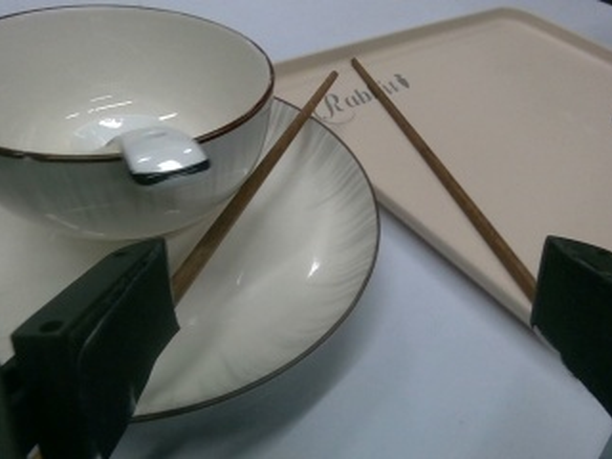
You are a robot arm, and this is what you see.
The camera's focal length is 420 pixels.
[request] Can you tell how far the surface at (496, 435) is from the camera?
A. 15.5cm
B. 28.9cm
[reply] A
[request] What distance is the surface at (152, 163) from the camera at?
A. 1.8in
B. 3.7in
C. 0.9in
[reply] B
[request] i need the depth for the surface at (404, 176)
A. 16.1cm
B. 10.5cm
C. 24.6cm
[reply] C
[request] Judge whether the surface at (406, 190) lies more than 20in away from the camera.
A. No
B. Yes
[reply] A
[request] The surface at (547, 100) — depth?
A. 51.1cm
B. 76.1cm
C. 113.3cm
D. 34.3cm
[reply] D
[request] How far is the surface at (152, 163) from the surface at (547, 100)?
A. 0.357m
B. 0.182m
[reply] A
